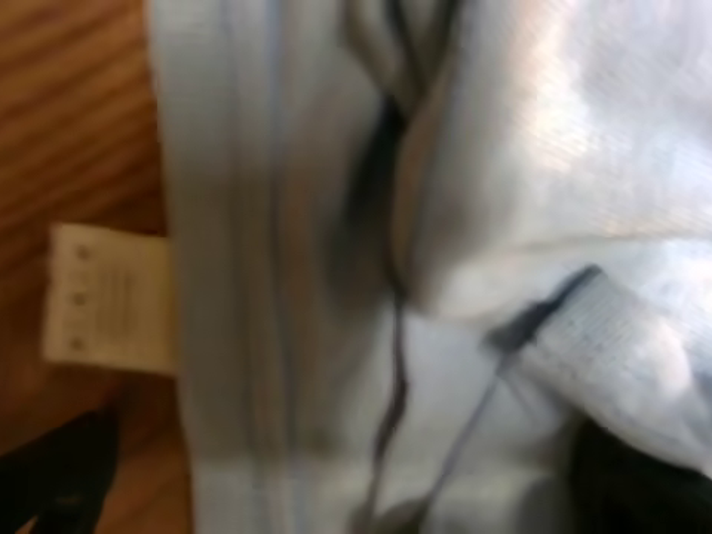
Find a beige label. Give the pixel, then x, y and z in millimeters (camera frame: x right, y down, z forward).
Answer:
[110,297], at (-46, 6, 89)

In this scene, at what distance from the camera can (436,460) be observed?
101 mm

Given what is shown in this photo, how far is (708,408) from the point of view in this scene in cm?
7.8

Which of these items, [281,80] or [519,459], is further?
[519,459]

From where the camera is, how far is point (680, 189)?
0.206 feet

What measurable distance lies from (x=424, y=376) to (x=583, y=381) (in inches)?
1.13

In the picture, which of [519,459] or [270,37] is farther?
[519,459]

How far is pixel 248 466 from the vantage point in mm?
100

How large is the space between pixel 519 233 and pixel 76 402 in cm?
8.9

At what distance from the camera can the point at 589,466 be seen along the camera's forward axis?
9.0 cm

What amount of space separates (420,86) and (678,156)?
3.7 centimetres

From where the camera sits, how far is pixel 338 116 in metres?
0.083

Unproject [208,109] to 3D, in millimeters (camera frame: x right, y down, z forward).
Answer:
(-25, -27, 82)

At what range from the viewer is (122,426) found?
9.6 centimetres

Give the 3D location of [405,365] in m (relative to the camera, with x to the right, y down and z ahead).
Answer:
(0.010, 0.019, 0.095)

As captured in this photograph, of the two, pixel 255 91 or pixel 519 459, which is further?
pixel 519 459

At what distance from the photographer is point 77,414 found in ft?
0.311

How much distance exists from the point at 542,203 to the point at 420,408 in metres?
0.052
